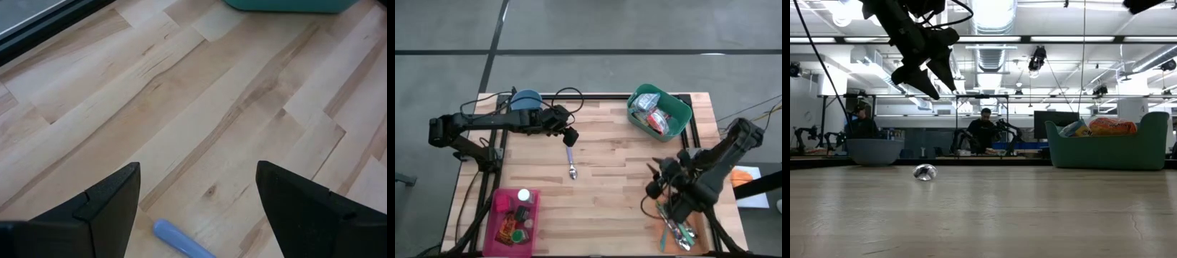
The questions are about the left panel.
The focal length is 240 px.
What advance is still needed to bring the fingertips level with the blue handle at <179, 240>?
9.0 cm.
